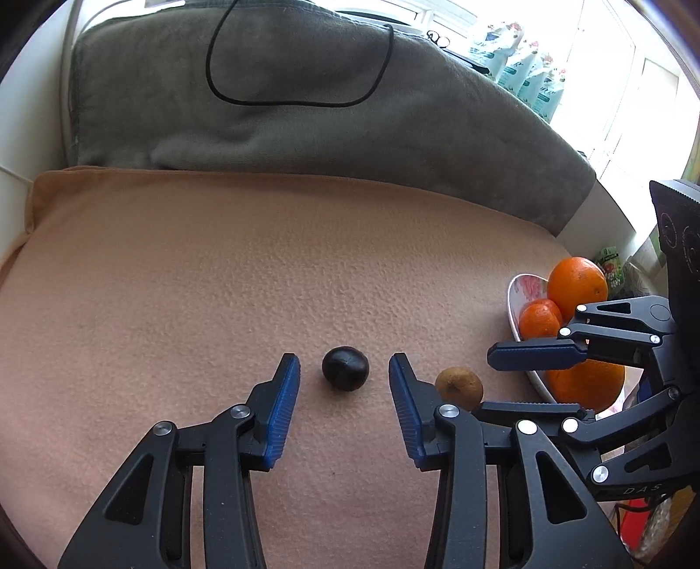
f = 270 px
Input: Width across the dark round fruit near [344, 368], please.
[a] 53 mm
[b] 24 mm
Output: b
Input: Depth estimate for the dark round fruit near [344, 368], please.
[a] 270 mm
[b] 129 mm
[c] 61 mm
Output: b
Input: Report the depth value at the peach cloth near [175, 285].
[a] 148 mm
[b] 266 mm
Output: a
